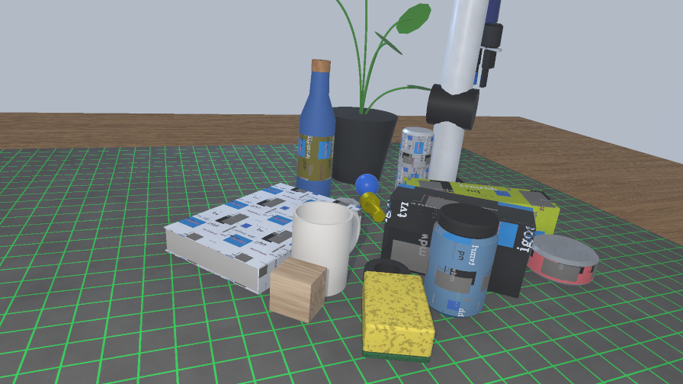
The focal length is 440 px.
The camera sees the bottle located at column 316, row 134 at a depth of 70 cm.
In camera coordinates, the bolt located at column 372, row 206 has a depth of 69 cm.
The estimated depth of the can located at column 415, row 153 from the camera is 72 cm.
The picture puts the block located at column 297, row 289 at a depth of 44 cm.
By my estimate, the surface at column 188, row 214 is 66 cm from the camera.
